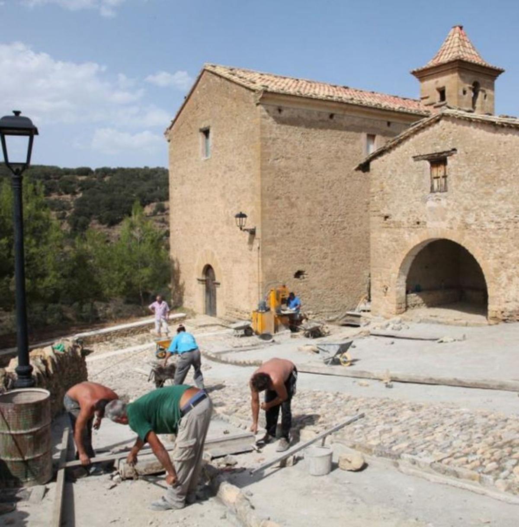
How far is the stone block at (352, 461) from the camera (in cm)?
640.2
